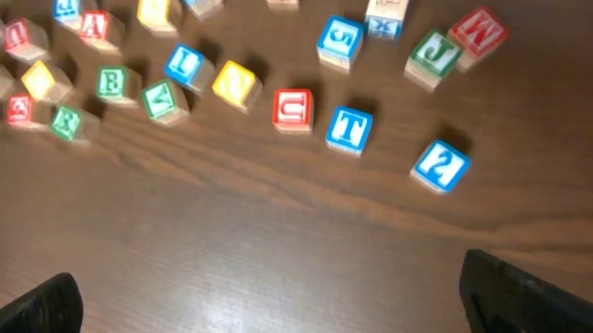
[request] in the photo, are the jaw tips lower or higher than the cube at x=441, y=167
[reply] lower
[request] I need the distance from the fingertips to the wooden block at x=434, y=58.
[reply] 10.3in
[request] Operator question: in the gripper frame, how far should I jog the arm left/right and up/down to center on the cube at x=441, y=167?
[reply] 5.4in right and 2.1in down
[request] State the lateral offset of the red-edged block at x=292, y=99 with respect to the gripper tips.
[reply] 1.1in right
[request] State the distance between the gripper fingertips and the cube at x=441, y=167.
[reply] 9.1in
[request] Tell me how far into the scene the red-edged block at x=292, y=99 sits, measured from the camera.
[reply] 12.3in
